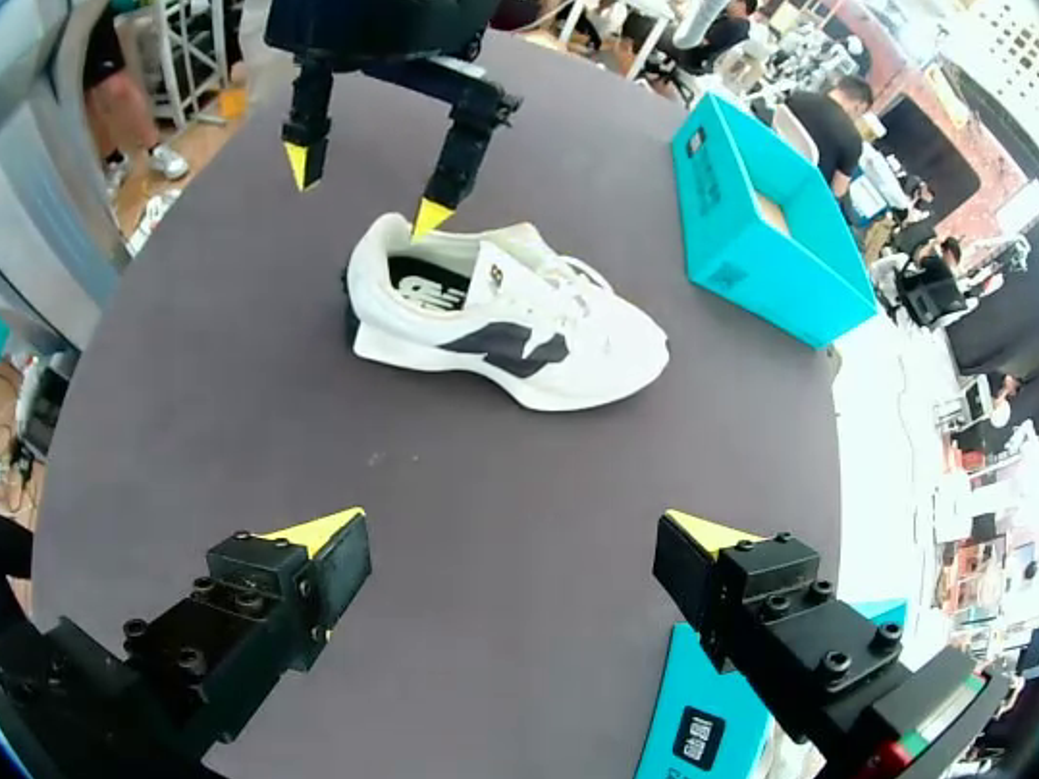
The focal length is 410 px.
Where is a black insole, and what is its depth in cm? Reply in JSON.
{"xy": [438, 290], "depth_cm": 33.0}
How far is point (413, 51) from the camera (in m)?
0.109
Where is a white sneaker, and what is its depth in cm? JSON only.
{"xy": [494, 305], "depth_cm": 27.5}
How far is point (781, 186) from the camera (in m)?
0.645
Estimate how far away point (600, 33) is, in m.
2.299
